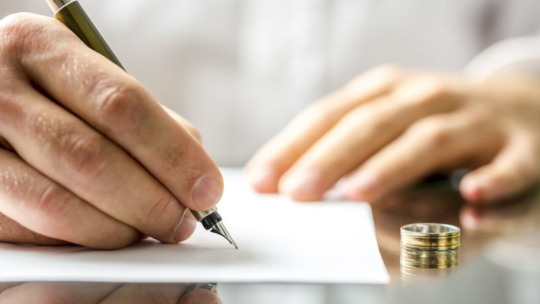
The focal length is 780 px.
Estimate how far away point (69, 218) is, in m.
0.278
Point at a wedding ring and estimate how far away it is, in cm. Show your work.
Pixel: (430, 246)
Opposite edges: (401, 246), (459, 245)
Size in the image = sqrt((459 - 401)**2 + (246 - 245)**2) = 58 px
Actual size ~ 2.1 cm
Depth = focal length * actual size / size in the image = 780 * 2.1 / 58 = 28.2 cm
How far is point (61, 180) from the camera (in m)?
0.278
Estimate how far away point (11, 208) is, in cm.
28.0
